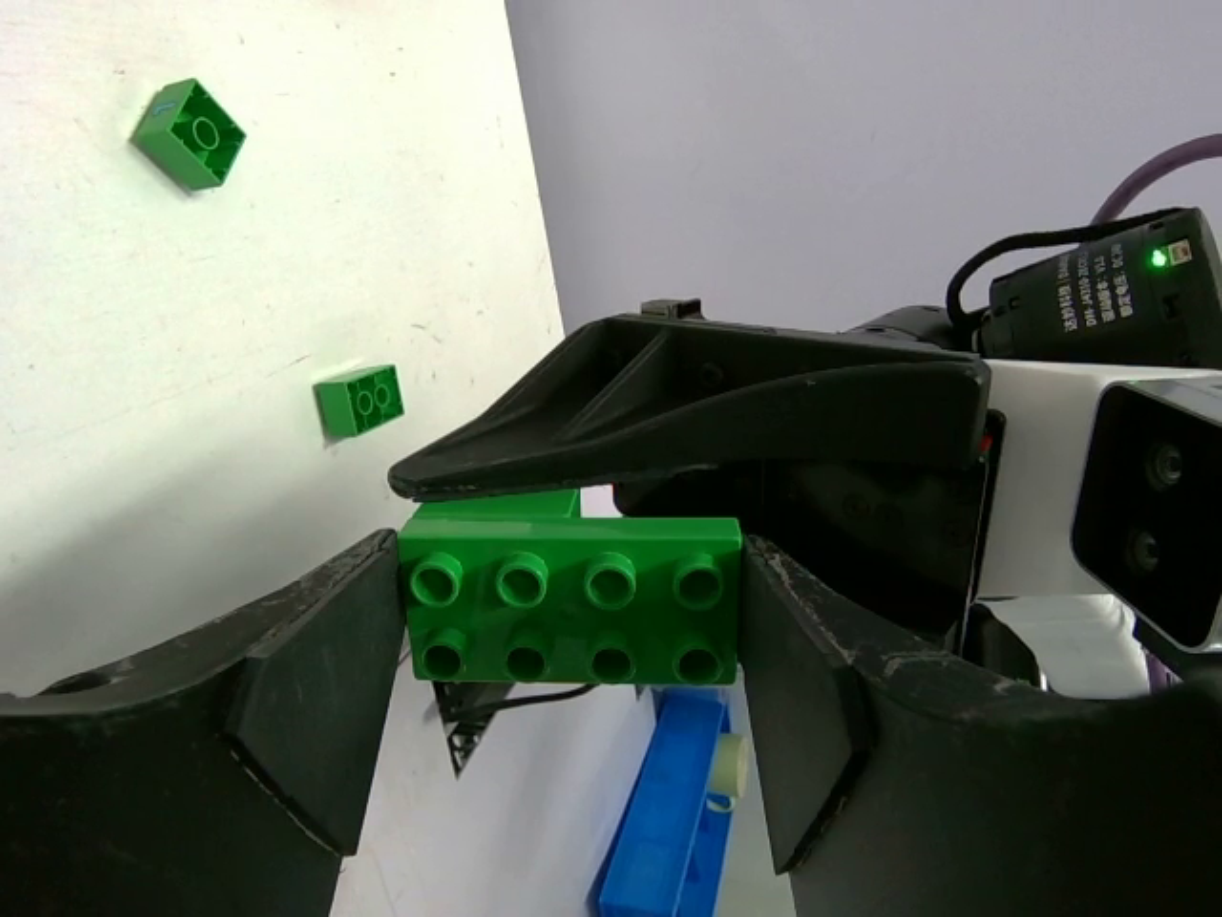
Input: Depth check: is the green brick located at (516, 600) closer to or farther from the camera than the green lego located at (188, 134) is? Answer closer or farther.
Output: closer
Input: Is the green brick located at (516, 600) narrow enough for the jaws at an opening of 1 centimeter? Return a boolean.
Output: false
Input: In the image, should the green brick located at (516, 600) move up or down to reach the green lego located at (188, 134)?
Output: up
Input: In the picture, would the green brick located at (516, 600) be moved right or left to get to the green lego located at (188, 134)?
Output: left
